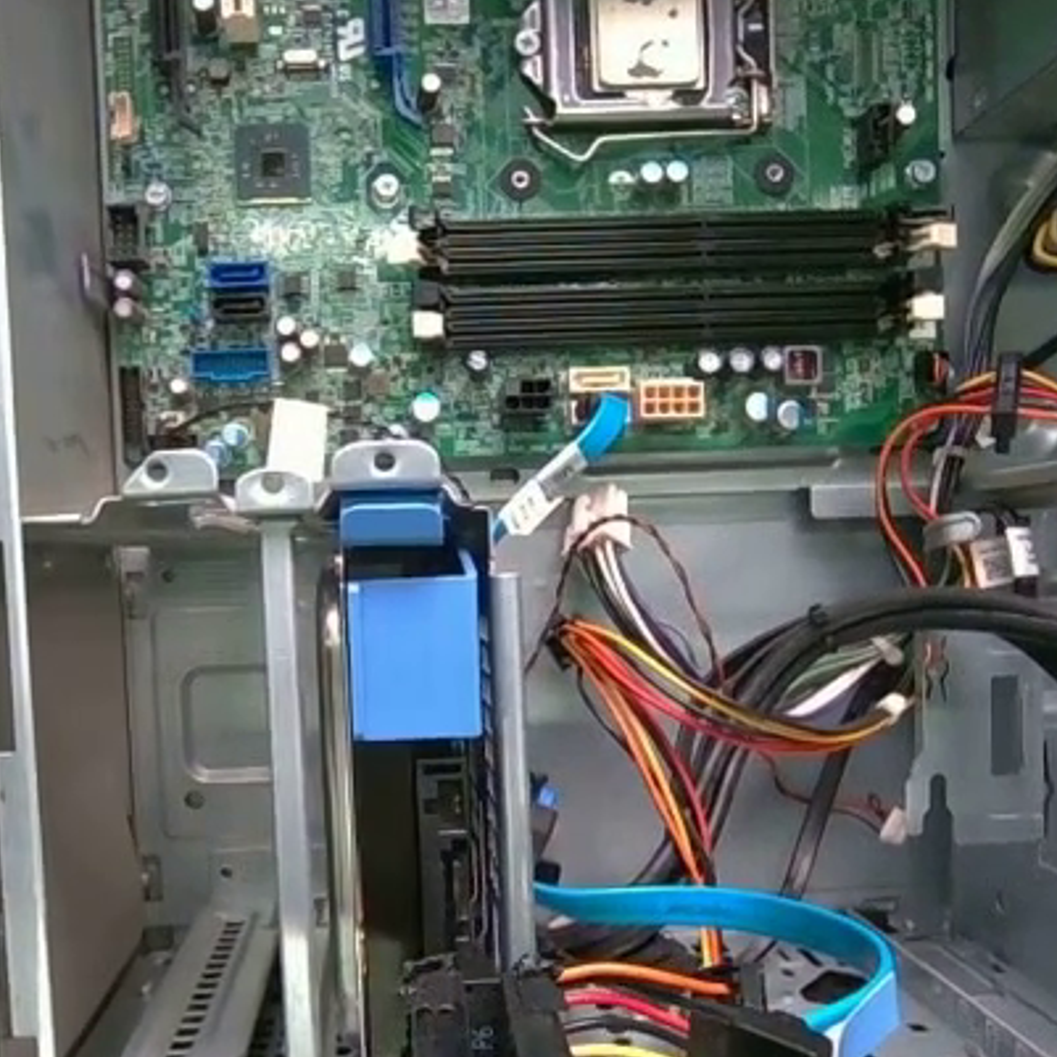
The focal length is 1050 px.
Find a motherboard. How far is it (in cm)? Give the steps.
Location: (436, 206)
Endpoints: (109, 220), (942, 220)
Size in pixels = 942 − 109 = 833 px
Physical size ≈ 24.0 cm
Distance from the camera = focal length × physical size ÷ size in pixels = 1050 × 24.0 ÷ 833 = 30.3 cm
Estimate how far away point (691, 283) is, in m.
0.31
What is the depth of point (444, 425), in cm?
31.0
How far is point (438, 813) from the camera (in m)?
0.18
